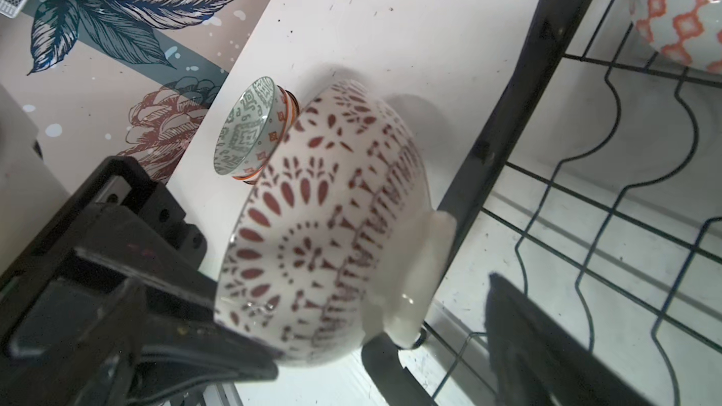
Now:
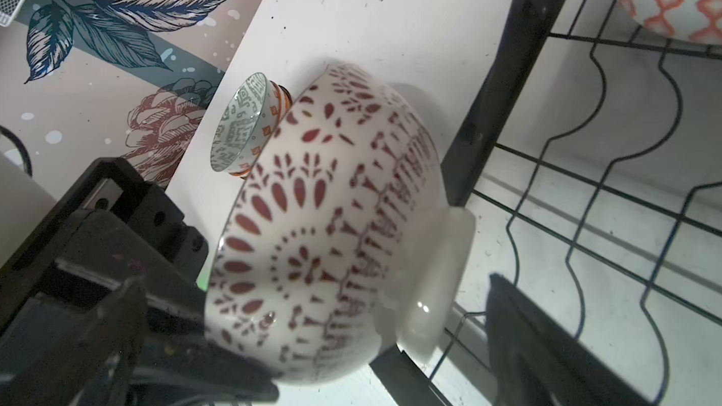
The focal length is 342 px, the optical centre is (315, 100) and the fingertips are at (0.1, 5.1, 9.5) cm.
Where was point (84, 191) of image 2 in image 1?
[96, 186]
